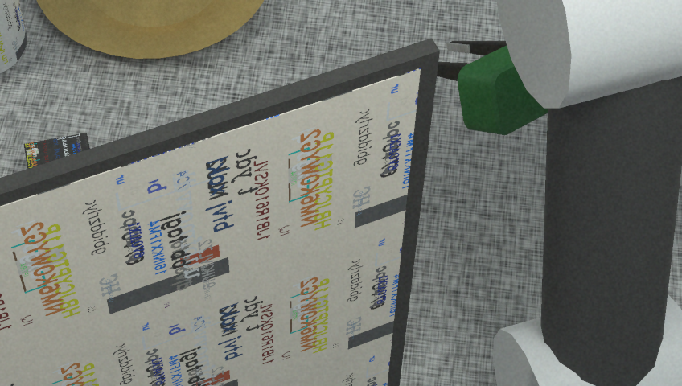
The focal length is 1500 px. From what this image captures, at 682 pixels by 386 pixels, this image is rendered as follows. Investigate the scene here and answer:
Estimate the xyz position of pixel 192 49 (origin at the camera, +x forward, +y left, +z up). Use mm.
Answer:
(1215, 120, 116)

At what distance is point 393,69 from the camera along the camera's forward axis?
0.662 meters

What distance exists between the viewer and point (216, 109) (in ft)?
2.109

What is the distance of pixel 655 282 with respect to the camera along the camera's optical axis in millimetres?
832

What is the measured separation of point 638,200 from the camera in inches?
30.79

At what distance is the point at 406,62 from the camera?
0.662 meters

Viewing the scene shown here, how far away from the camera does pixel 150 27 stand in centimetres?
124.2

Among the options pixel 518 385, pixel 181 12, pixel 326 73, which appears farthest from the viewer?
pixel 181 12

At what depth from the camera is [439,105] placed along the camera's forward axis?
3.966 ft

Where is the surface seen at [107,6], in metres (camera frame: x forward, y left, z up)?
(1.254, 0.195, 0.155)

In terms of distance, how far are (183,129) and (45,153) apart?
514mm

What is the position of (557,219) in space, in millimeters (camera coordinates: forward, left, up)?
(814, -117, -14)

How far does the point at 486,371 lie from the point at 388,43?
0.309 m

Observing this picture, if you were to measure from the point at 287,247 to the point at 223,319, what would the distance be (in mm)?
60

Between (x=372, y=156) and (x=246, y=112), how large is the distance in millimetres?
89

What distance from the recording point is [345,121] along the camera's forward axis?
0.678m

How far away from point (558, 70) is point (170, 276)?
209mm

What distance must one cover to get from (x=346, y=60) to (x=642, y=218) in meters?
0.483

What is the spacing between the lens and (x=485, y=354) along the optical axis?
108.4 centimetres

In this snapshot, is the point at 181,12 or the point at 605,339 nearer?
the point at 605,339

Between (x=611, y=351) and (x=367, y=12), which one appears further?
(x=367, y=12)

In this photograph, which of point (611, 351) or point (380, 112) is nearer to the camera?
point (380, 112)

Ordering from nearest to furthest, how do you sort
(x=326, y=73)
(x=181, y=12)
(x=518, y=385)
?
1. (x=326, y=73)
2. (x=518, y=385)
3. (x=181, y=12)
